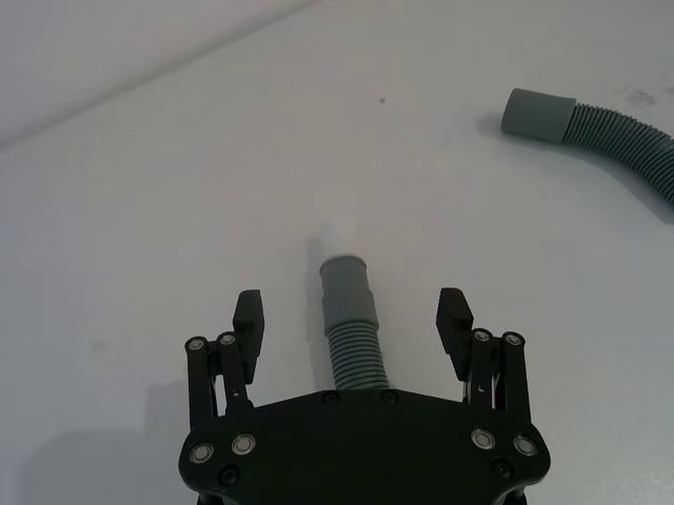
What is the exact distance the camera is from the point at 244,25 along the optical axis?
0.409 metres

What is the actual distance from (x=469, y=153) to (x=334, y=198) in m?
0.113

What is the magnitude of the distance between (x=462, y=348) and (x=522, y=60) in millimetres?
352

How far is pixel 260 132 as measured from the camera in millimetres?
340

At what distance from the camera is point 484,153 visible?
0.319m

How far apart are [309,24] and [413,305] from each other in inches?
13.34

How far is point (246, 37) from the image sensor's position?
1.366 ft

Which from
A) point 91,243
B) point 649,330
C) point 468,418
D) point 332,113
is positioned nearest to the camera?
point 468,418

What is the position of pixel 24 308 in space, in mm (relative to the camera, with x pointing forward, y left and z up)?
(262, 199, -35)

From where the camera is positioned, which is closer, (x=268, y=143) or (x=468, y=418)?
(x=468, y=418)

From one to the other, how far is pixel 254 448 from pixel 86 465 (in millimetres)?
168

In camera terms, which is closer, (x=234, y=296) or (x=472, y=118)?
(x=234, y=296)

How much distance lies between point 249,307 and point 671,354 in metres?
0.226

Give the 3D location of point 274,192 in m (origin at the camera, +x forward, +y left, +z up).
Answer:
(0.302, 0.045, 0.045)

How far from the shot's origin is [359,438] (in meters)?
0.098

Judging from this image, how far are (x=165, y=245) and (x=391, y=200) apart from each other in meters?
0.159

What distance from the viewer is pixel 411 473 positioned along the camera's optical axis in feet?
0.293

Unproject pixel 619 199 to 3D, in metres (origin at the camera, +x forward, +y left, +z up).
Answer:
(0.286, -0.198, 0.038)

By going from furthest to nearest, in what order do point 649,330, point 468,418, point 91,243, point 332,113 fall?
1. point 332,113
2. point 91,243
3. point 649,330
4. point 468,418

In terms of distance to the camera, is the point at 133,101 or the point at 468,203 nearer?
the point at 468,203

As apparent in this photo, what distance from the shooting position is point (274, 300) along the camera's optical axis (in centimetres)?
25.3

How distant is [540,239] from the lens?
0.270m

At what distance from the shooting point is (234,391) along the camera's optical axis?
125mm
